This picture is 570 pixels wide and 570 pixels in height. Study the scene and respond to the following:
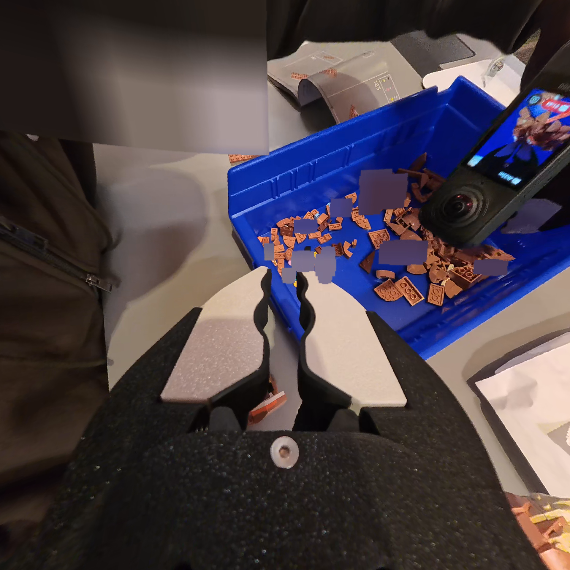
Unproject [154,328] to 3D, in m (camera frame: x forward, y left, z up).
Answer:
(0.268, 0.146, -0.049)

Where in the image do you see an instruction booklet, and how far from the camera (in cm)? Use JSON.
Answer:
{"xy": [345, 77], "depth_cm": 35.2}

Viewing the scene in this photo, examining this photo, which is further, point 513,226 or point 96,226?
point 96,226

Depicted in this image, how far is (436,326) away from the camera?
0.691 ft

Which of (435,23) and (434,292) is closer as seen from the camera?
(435,23)

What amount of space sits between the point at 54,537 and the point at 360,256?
11.70 inches

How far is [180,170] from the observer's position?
351 millimetres

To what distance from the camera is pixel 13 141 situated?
0.178 metres

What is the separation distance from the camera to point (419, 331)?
22.8 centimetres

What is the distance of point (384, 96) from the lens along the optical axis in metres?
0.364

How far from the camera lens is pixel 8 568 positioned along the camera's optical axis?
168mm

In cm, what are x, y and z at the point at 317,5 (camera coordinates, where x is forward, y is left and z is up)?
(18.2, -2.5, 21.2)

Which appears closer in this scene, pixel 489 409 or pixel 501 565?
pixel 501 565

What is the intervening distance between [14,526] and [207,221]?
0.309 meters

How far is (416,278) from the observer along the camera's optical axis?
285mm

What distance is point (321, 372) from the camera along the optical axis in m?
0.071

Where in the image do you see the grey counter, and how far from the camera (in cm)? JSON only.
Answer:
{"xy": [172, 222], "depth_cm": 31.9}

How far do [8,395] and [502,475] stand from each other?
412 millimetres

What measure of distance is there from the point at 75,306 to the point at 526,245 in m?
0.475
